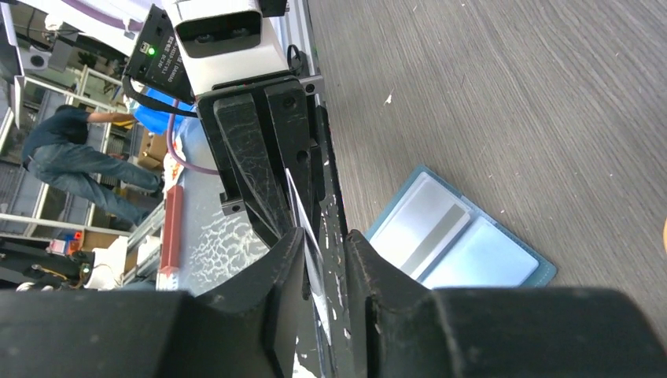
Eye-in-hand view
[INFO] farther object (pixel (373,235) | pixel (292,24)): Pixel (292,24).
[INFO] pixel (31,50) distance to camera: 72.0 cm.
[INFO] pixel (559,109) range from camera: 27.8 cm.
